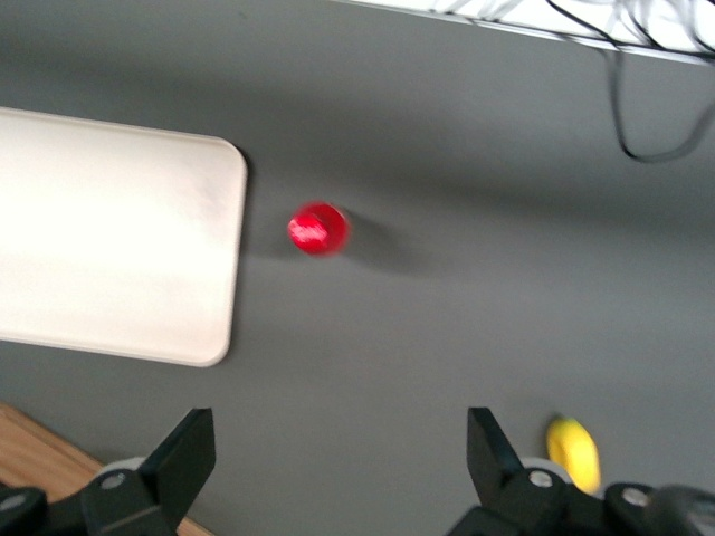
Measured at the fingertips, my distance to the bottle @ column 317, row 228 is 8 in.
